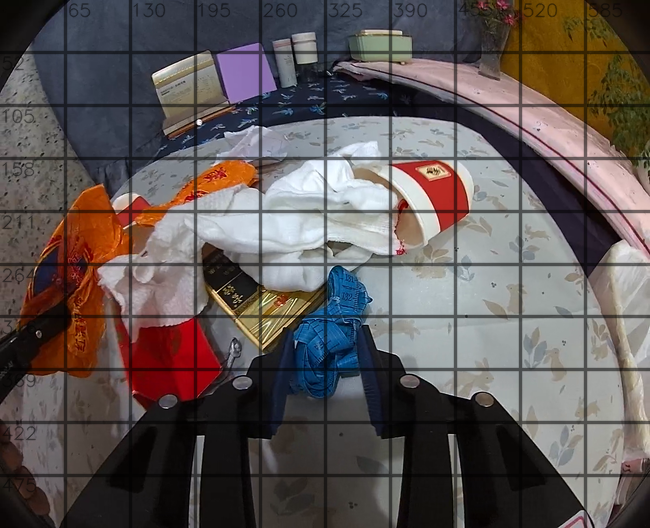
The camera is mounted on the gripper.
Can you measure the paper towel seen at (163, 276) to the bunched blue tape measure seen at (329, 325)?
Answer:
Approximately 4.2 in.
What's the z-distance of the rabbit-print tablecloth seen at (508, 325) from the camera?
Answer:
Approximately 5.0 in.
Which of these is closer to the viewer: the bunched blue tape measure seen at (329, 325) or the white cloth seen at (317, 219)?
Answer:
The bunched blue tape measure.
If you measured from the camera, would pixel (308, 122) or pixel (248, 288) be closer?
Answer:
Pixel (248, 288).
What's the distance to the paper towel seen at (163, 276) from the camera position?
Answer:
Approximately 5.2 in.
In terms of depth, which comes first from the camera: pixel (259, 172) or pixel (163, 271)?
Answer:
Pixel (163, 271).
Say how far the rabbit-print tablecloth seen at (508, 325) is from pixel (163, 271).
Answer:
Approximately 8.6 in.
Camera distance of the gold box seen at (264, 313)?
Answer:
Approximately 5.5 in.
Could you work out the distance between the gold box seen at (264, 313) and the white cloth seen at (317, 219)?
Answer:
Approximately 2.4 in.
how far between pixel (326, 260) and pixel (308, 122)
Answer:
Approximately 12.0 in.
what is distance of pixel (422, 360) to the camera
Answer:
Approximately 5.0 in.
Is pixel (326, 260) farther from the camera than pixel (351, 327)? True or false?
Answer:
True.
